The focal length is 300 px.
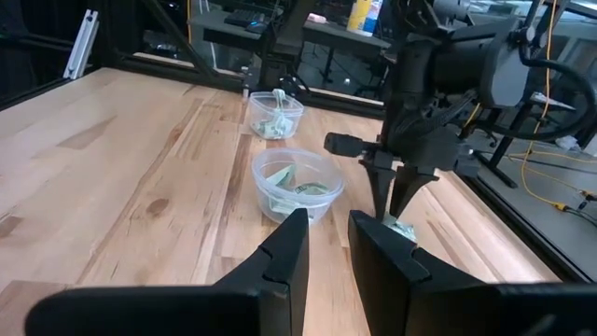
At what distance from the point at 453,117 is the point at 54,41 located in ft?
2.676

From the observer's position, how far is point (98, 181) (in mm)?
336

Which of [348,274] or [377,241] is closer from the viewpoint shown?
[377,241]

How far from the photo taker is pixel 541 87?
2634mm

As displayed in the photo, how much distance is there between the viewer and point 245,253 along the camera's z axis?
0.292 meters

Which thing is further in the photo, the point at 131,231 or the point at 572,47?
the point at 572,47

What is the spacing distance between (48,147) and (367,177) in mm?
435

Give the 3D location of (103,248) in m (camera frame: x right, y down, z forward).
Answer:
(-0.172, 0.068, 0.261)

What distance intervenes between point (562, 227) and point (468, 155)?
102.31 inches

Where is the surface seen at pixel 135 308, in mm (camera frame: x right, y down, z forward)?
(-20, 17, 36)

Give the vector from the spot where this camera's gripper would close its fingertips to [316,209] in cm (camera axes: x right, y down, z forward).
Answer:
(0.5, 2.2, 20.4)

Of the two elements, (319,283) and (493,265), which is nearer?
(319,283)

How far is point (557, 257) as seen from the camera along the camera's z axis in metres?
0.384

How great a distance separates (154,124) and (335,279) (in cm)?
37.6

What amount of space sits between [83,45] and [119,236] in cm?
52.4

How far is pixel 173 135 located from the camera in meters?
0.463

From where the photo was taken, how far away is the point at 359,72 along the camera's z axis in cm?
358.7

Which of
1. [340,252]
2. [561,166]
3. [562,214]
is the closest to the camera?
[340,252]

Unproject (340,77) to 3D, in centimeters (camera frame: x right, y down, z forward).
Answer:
(47.5, -111.8, 365.0)

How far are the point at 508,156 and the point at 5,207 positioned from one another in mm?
3984

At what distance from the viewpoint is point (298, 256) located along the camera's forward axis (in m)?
0.072

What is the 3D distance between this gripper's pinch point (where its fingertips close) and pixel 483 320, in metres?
0.071

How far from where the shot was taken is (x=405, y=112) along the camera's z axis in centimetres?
31.9

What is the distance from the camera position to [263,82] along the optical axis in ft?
2.303

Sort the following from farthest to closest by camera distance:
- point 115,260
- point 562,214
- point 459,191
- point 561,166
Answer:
1. point 561,166
2. point 562,214
3. point 459,191
4. point 115,260

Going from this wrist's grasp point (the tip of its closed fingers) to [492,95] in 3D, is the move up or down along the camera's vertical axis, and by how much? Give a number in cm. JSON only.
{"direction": "up", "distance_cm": 8.1}

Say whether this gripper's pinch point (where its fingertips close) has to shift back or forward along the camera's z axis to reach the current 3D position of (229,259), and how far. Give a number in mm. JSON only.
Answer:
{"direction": "forward", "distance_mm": 172}
